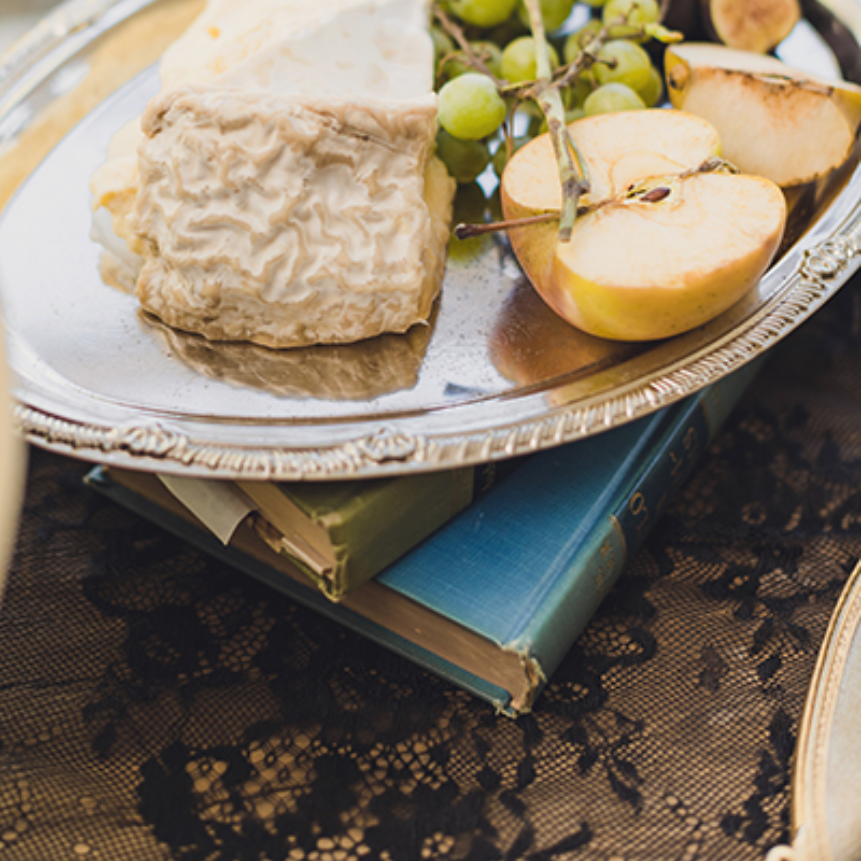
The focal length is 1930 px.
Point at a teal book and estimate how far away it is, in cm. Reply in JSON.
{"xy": [500, 547], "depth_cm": 48.3}
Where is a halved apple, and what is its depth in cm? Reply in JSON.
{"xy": [642, 224], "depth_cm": 50.2}
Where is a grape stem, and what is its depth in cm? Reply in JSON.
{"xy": [541, 72], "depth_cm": 56.6}
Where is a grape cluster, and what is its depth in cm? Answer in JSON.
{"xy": [504, 20], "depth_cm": 62.1}
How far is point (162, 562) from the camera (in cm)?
51.6
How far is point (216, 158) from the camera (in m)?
0.505
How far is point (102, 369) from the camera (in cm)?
50.3
